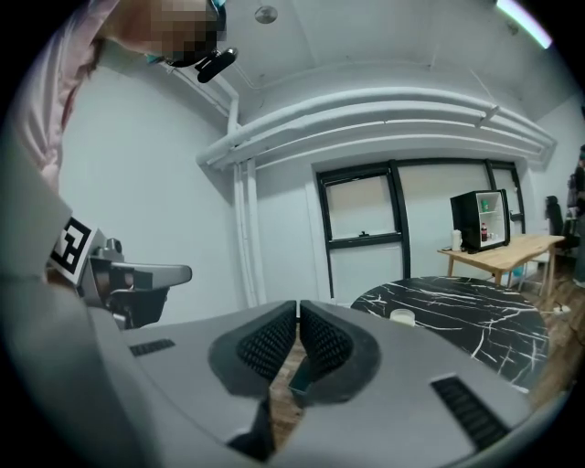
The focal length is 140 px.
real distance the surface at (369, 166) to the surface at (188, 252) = 2.1m
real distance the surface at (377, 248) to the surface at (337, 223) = 0.6m
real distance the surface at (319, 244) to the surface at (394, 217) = 1.0m
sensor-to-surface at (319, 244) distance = 1.4m
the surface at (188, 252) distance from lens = 1.1m
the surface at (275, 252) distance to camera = 1.5m
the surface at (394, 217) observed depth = 1.4m
